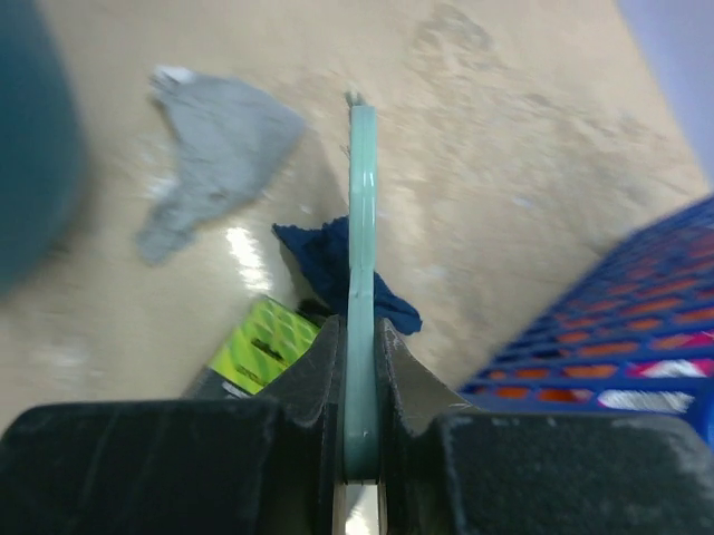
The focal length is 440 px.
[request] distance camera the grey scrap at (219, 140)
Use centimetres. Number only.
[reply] 28.0
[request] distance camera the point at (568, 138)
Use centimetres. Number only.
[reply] 36.9
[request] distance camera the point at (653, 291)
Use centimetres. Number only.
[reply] 21.4
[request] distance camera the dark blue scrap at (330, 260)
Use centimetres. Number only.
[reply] 27.3
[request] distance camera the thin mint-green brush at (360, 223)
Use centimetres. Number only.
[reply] 14.0
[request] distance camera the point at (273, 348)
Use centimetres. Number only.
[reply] 22.0
